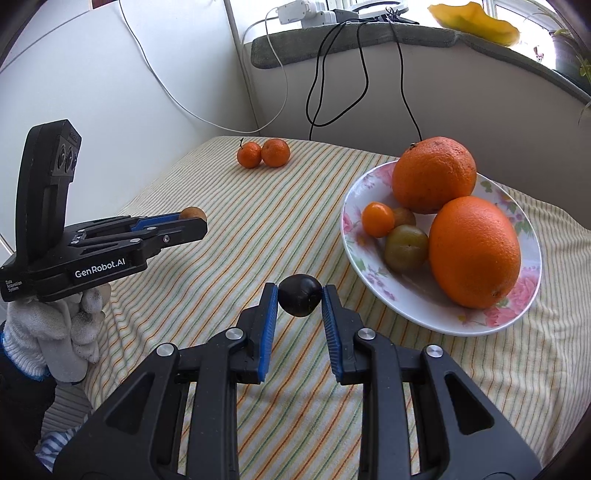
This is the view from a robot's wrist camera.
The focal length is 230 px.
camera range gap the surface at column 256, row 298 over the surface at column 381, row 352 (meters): 0.100
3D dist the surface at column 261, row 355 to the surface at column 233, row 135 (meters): 0.528
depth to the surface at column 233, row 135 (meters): 0.496
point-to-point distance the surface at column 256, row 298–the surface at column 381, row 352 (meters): 0.116
